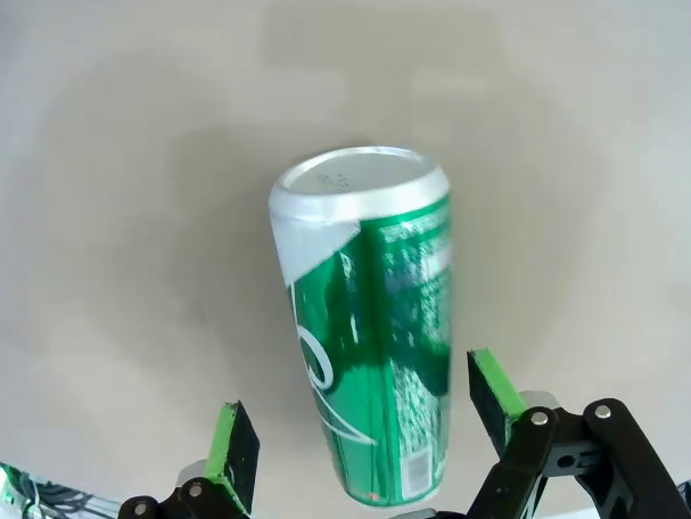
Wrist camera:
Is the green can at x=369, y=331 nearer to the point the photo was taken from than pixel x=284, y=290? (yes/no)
Yes
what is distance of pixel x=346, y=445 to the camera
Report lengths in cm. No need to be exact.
Approx. 14 centimetres
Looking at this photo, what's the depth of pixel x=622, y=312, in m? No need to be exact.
Approx. 0.18 metres
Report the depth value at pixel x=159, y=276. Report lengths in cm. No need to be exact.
Approx. 16 centimetres
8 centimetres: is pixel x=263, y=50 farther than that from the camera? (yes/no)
Yes
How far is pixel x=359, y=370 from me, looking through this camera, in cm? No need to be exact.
Approx. 12 centimetres
